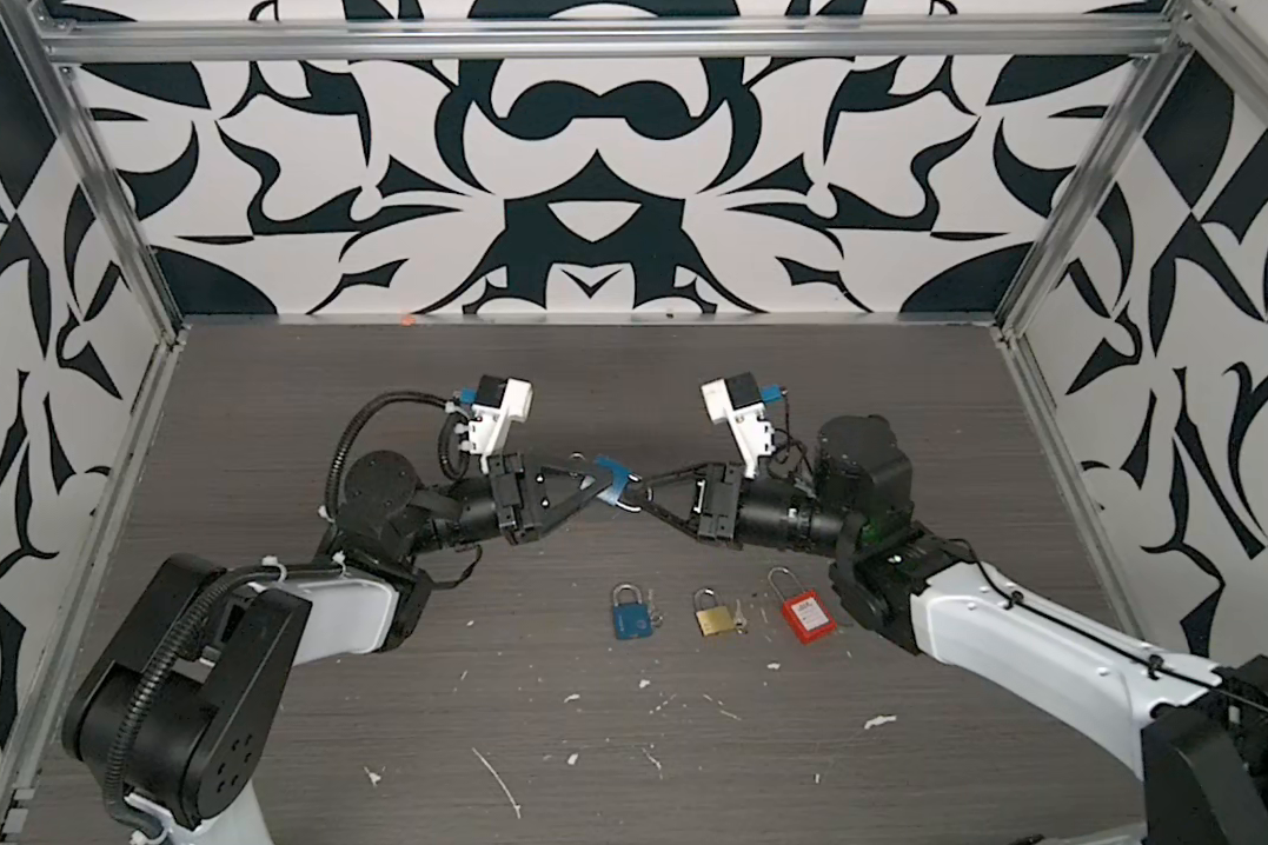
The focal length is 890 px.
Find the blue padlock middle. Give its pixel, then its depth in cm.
(634, 619), 95.0 cm
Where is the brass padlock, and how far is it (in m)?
(712, 617), 0.965 m
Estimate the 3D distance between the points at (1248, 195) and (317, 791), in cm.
107.5
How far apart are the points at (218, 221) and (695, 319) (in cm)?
65.8
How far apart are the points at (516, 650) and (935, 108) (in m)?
0.783
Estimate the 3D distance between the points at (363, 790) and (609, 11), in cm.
82.7
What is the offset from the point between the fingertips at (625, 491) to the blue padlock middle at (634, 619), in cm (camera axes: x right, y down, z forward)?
2.3, 15.1, 17.3
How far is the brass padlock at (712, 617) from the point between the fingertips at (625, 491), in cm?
26.6
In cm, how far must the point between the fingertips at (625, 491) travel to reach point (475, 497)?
13.1
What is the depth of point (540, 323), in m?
1.287
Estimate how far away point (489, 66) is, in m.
0.993
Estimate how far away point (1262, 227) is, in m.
0.850
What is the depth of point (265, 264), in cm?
120.5
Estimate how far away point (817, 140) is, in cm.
108.4
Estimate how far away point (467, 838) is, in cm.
82.4
